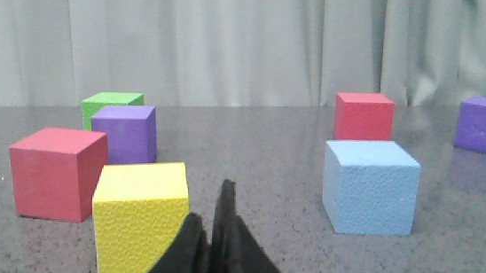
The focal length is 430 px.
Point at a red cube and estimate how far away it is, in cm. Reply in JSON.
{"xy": [56, 164], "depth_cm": 35.4}
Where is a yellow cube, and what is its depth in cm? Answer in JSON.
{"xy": [141, 199], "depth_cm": 27.1}
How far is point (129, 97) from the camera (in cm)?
56.7
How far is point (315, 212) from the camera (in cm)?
39.0
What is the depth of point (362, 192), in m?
0.341
